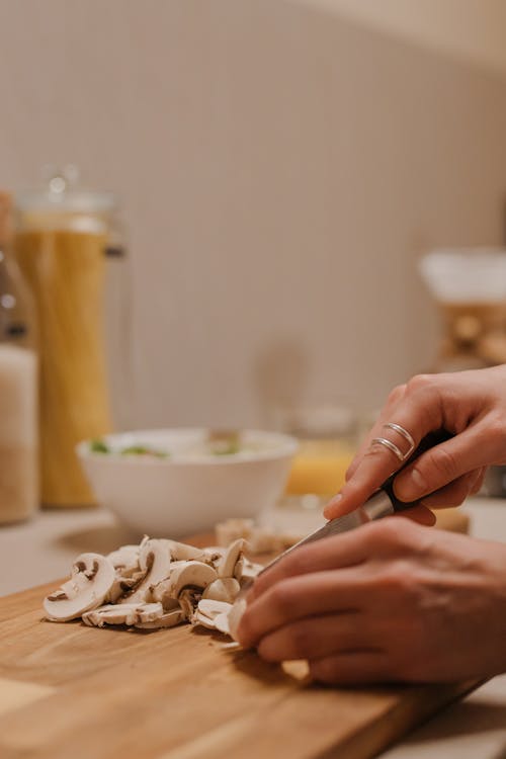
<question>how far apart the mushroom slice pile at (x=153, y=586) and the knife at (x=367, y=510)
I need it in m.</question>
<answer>approximately 0.14 metres</answer>
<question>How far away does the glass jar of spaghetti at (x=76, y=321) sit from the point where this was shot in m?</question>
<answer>approximately 1.36 metres</answer>
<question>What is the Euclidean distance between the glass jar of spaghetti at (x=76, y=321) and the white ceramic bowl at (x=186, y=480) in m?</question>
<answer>approximately 0.23 metres</answer>
